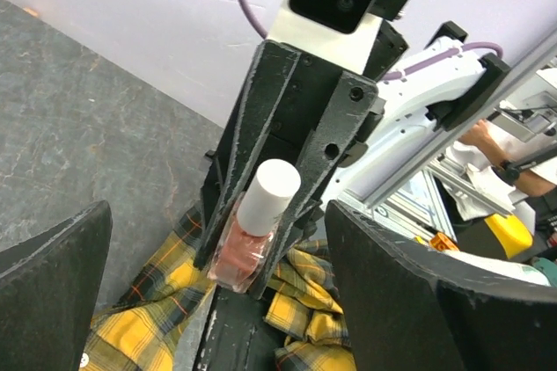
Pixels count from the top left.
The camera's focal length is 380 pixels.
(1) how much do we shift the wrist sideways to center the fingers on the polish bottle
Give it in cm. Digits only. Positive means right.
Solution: 1.6
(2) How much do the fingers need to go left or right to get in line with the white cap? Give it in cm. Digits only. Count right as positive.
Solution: 2.0
